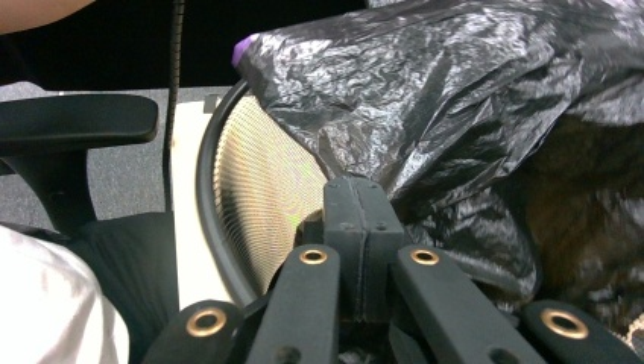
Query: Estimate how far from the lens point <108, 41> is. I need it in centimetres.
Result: 98.2cm.
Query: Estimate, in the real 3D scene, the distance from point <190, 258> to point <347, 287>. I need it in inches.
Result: 14.0in.
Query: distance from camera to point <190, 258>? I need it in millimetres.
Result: 393mm.
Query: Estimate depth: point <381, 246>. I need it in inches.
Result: 3.2in.
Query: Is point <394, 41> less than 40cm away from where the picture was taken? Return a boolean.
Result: True
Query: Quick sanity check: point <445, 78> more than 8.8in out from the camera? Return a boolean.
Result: False
